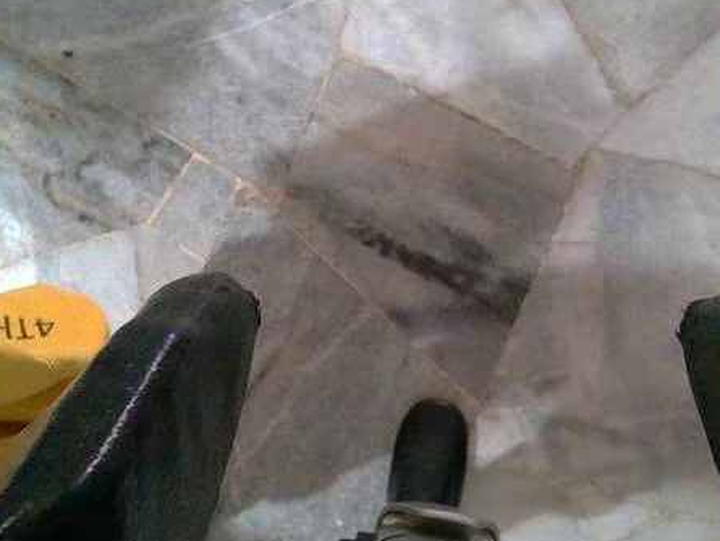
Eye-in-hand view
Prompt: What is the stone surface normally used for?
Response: It is flooring for people to walk on.

Prompt: Tell me the distance from the camera to the marble floor located at (528, 52). (Unit: mm) Number only.
Response: 666

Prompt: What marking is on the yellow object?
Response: Dark lettering that looks like "4TH"

Prompt: What's the 3D distance the surface at (198, 31) to the surface at (355, 117)? (Unit: mm) Number only.
Response: 197

Prompt: Find the distance between the surface at (675, 36) and the camera. (Unit: mm) Number only.
Response: 649

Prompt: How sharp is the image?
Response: The image is somewhat soft and grainy, with limited fine detail.

